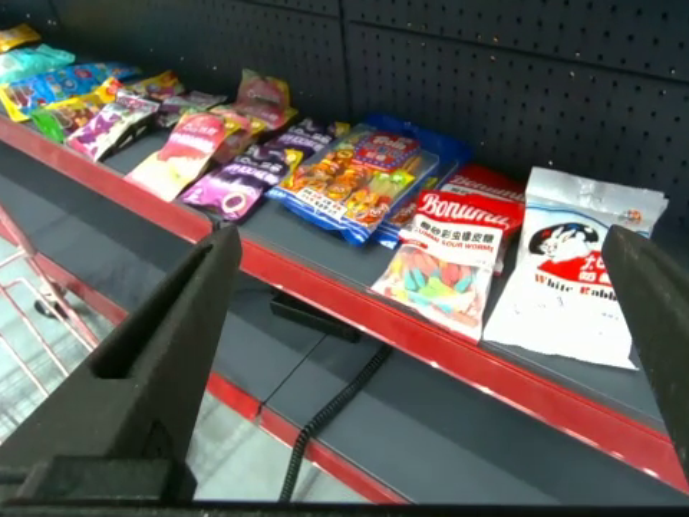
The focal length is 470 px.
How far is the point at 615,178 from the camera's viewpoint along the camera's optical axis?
57.5 centimetres

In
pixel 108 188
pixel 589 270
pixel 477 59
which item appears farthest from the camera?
pixel 108 188

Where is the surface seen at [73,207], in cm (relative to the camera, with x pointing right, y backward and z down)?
(-72.0, -133.8, -13.7)

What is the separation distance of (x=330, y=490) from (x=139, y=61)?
954mm

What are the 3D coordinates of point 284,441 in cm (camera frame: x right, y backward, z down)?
(-10.4, -87.6, 33.5)

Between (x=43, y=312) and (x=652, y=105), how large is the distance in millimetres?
1338

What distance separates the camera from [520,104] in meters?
0.59

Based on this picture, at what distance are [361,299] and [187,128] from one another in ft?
1.40

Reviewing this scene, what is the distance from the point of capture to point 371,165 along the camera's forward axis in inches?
24.90

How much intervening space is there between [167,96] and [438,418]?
2.564 ft

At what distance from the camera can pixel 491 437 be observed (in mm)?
800

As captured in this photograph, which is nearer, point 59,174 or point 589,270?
point 589,270

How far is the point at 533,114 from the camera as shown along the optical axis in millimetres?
589

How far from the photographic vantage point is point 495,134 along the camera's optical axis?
64.0 cm

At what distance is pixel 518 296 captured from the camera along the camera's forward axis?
0.46 metres

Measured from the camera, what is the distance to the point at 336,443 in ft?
2.72

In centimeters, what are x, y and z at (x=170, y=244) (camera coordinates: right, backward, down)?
(-42.3, -120.9, -3.3)

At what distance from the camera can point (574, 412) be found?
0.41 meters

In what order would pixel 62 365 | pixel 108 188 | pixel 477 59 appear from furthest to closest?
pixel 62 365
pixel 108 188
pixel 477 59

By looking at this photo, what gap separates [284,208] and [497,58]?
33.1 cm

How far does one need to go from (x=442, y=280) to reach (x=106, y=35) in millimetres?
983

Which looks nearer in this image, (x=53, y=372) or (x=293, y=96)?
(x=293, y=96)
